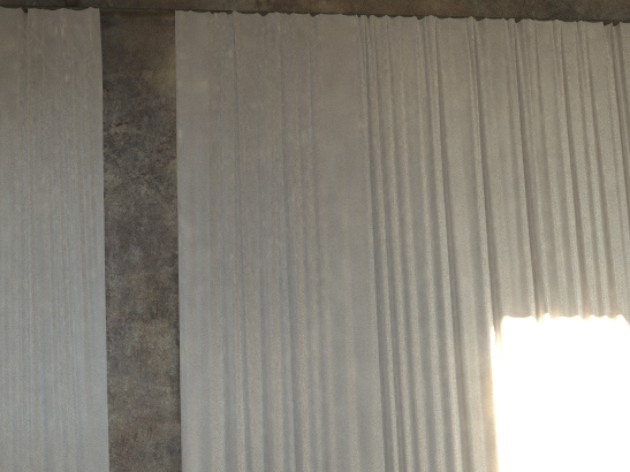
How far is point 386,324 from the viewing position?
1304cm

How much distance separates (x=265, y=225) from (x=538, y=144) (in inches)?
155

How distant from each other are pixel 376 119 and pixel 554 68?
2.67m

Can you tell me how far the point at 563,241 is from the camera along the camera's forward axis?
13.9 metres

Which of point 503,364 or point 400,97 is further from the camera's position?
point 400,97

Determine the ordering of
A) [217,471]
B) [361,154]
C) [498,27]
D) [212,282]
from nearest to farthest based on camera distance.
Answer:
[217,471] → [212,282] → [361,154] → [498,27]

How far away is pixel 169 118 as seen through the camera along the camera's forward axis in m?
13.8

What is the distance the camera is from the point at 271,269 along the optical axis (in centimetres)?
1307

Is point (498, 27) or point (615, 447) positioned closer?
point (615, 447)

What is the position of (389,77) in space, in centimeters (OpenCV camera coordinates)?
(100, -207, 1432)

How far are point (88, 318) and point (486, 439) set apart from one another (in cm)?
527

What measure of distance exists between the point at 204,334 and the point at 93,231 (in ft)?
6.29

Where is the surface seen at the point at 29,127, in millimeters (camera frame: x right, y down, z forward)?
(-3634, -1357, 13240)

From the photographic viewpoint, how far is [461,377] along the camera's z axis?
1301cm

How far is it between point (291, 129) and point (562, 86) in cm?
385

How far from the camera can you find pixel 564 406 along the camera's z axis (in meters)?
13.1

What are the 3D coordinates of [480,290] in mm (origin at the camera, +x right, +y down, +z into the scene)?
(2168, 724, 13440)

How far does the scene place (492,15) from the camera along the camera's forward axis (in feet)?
49.4

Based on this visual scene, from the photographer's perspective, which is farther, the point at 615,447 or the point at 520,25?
the point at 520,25

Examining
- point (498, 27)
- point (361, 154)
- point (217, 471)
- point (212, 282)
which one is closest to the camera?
point (217, 471)

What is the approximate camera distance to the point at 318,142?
13.8 m

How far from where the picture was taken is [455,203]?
1381 cm

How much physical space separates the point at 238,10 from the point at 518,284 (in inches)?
206
